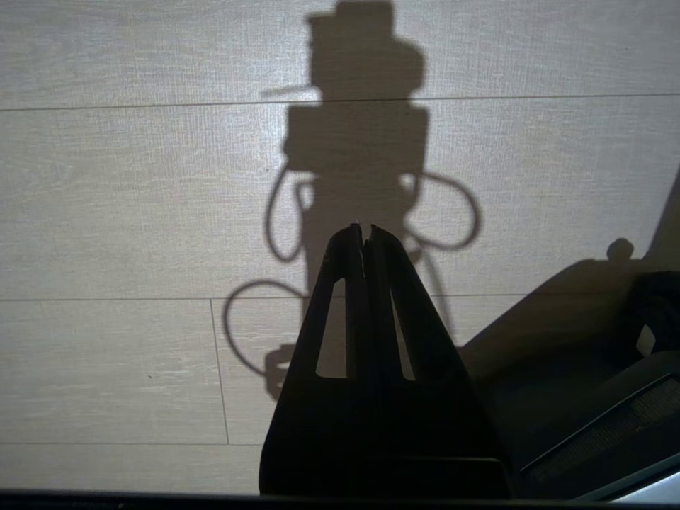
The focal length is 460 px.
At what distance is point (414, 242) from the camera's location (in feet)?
1.522

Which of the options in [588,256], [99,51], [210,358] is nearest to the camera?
[99,51]

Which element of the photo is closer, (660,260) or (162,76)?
(162,76)

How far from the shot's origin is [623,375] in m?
0.323

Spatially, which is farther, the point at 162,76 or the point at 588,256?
the point at 588,256

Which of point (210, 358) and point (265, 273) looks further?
point (210, 358)

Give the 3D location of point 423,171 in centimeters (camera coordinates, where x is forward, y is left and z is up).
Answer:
(44.1, -7.9, 7.9)

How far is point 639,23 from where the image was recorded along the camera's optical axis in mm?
402

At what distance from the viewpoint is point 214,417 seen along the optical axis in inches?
21.13

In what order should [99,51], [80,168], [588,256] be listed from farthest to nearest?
[588,256], [80,168], [99,51]

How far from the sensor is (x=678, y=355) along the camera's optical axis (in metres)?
0.310

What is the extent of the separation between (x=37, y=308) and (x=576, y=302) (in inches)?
22.67

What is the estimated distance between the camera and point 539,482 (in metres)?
0.310

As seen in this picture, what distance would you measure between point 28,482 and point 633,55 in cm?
83.0

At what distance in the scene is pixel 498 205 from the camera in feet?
1.486

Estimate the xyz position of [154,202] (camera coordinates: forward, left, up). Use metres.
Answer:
(0.446, 0.182, 0.052)

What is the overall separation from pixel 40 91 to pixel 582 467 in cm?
53.0

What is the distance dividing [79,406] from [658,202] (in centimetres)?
66.5

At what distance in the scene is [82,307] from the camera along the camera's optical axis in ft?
1.592

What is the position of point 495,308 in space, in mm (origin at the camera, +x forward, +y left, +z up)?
(488, -163, -56)

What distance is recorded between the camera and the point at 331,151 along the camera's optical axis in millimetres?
433

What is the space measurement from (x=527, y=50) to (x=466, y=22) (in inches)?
2.34

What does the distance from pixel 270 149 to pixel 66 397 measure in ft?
1.261
